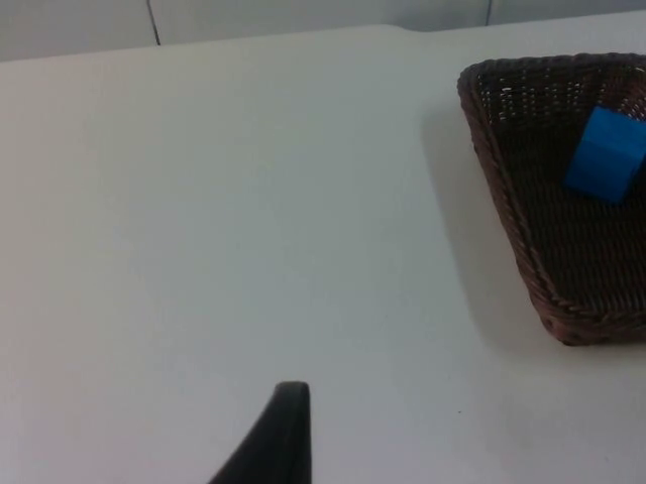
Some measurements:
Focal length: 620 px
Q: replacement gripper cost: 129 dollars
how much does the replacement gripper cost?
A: it costs 129 dollars.
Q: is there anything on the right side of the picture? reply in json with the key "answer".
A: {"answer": "yes"}
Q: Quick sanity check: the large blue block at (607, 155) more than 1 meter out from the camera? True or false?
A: False
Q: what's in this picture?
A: a brown woven basket with a blue block inside sits on a white table, with a dark gripper tip poking in at the bottom.
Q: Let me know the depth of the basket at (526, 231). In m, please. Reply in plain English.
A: In camera coordinates, the basket at (526, 231) has a depth of 0.437 meters.
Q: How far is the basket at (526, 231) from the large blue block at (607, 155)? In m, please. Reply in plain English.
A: The actual distance between the basket at (526, 231) and the large blue block at (607, 155) is close to 0.119 meters.
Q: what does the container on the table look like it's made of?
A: it looks like it's woven from wicker or something similar.
